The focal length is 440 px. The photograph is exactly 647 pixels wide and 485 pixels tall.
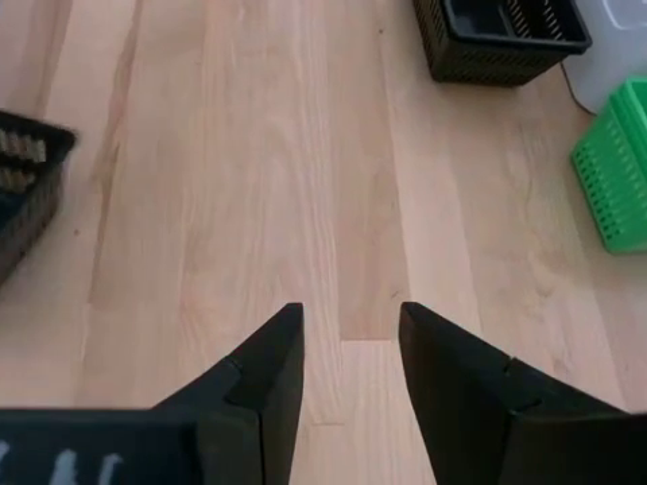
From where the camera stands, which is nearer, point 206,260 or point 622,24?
point 206,260

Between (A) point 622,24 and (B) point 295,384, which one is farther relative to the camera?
(A) point 622,24

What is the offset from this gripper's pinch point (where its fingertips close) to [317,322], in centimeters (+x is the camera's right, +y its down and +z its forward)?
(-1.0, 2.7, 14.3)

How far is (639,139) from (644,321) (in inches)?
4.82

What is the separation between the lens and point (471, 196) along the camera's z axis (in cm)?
31.2

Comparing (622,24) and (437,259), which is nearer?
(437,259)

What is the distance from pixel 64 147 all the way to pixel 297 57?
0.597 ft

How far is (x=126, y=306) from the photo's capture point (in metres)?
0.232

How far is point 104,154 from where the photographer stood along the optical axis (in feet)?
0.860

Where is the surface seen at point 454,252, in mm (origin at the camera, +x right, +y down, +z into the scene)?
(86, 7, 291)

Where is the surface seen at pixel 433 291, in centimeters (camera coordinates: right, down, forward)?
(6.8, 3.1, 27.6)

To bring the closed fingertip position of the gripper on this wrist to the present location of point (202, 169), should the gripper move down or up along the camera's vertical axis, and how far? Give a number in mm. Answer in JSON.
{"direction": "up", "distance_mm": 65}

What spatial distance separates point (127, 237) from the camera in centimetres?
24.6

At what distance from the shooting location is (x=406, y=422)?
0.794ft

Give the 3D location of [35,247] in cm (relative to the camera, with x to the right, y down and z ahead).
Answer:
(-15.7, 0.3, 23.2)

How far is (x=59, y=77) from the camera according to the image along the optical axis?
0.903 feet

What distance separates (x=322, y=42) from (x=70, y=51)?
0.177m

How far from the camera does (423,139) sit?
1.058 feet

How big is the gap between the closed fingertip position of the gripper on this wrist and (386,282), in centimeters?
16.5

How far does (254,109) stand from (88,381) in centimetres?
19.5

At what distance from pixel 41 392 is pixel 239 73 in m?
0.231

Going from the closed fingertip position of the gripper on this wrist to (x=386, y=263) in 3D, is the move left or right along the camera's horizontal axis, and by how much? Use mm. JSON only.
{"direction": "right", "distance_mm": 32}

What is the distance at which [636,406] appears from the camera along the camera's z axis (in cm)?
27.7

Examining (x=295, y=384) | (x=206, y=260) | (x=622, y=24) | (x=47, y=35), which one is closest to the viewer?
(x=295, y=384)

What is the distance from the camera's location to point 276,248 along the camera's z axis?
264mm

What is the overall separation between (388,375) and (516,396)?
195 millimetres

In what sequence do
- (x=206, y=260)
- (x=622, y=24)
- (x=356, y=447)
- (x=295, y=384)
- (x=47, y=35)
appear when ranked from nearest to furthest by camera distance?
1. (x=295, y=384)
2. (x=356, y=447)
3. (x=206, y=260)
4. (x=47, y=35)
5. (x=622, y=24)
